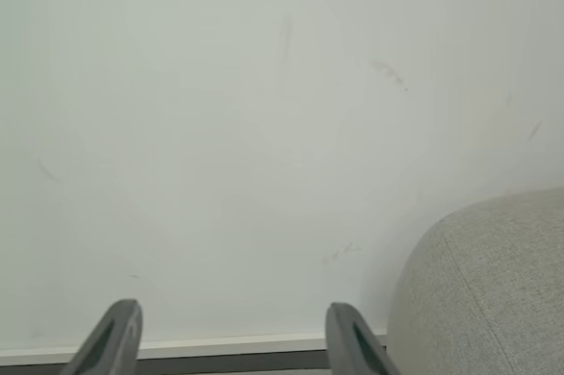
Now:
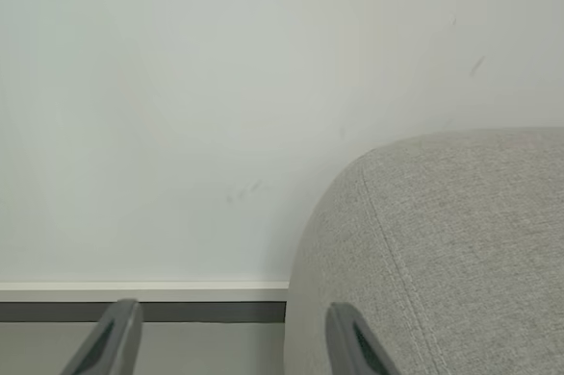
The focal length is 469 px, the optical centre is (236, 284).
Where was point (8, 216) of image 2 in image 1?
[145, 289]
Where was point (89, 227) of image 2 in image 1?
[210, 292]
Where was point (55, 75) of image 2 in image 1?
[186, 178]
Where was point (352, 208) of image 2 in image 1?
[439, 265]
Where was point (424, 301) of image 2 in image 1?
[505, 333]
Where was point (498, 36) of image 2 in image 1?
[549, 106]
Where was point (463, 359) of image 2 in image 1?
[537, 373]
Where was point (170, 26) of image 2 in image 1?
[274, 133]
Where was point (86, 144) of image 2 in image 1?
[208, 227]
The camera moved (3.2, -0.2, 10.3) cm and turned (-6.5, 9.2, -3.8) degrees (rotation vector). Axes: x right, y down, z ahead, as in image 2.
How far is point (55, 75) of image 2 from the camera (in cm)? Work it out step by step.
Same point in image 1: (186, 178)
Lens distortion: small
Corrected for the turn = (186, 178) rotated by (6.5, -9.2, 3.8) degrees = (114, 110)
Disparity in x = 114 - 55 = 59 px
Pixels from centre = 114 - 236 = -122 px
Depth = (focal length * move right - pixels from centre * move ahead) / disparity = (469 * 3.2 - (-122) * 10.3) / 59 = (1500.8 - (-1256.6)) / 59 = 2757.4 / 59 = 46.7 cm
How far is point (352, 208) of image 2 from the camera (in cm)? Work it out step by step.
Same point in image 1: (439, 265)
Lens distortion: small
Corrected for the turn = (439, 265) rotated by (6.5, -9.2, 3.8) degrees = (359, 224)
Disparity in y = 224 - 208 = 16 px
Pixels from centre = 224 - 284 = -60 px
Depth = (focal length * move down - pixels from centre * move ahead) / disparity = (469 * (-0.2) - (-60) * 10.3) / 16 = (-93.8 - (-618)) / 16 = 524.2 / 16 = 32.8 cm
